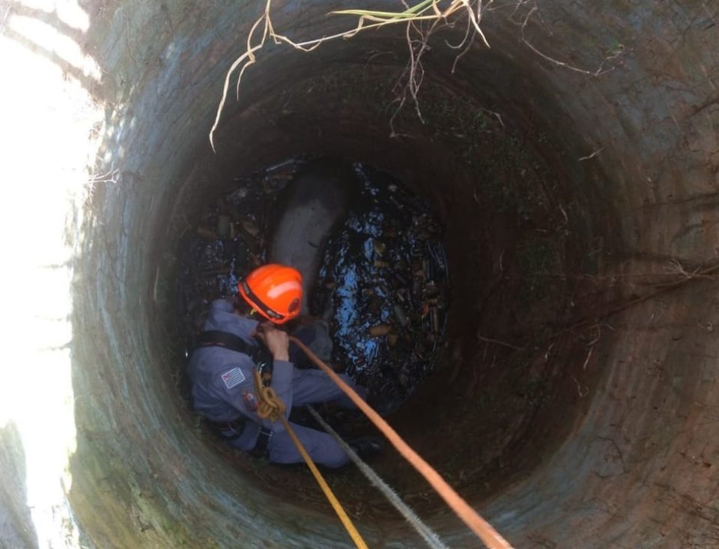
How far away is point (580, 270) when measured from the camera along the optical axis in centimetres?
328

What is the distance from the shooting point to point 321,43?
310 centimetres

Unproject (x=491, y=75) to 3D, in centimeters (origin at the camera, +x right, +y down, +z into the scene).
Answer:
(78, -117, 330)

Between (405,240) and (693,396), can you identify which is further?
(405,240)

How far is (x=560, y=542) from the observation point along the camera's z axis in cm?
240

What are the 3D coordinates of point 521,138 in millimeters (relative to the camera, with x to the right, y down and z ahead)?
(1011, -846, 3514)

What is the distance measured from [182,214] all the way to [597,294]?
2512 mm

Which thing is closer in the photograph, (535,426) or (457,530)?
(457,530)

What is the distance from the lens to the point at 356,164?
4.46 meters

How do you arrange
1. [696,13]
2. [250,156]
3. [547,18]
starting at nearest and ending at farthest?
[696,13], [547,18], [250,156]

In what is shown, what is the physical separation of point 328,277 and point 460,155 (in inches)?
51.8

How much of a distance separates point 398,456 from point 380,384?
75 cm

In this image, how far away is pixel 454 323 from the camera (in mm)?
4293

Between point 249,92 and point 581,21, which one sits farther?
point 249,92

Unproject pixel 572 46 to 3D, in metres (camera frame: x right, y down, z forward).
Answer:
(1.04, -1.11, 2.74)

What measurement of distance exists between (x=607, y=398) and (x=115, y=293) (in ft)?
7.87

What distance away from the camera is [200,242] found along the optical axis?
156 inches

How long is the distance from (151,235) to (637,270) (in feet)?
8.14

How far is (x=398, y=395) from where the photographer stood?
4266 millimetres

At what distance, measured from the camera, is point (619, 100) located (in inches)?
107

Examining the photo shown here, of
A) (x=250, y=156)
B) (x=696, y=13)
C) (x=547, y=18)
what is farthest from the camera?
(x=250, y=156)

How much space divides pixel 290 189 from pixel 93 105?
2413 millimetres

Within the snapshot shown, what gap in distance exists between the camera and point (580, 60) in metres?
2.77
